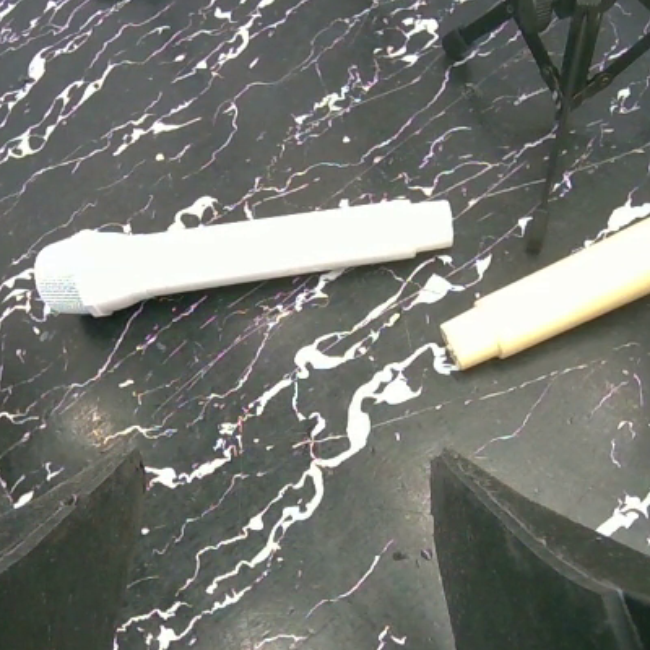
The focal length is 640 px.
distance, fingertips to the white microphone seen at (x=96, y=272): 240 mm
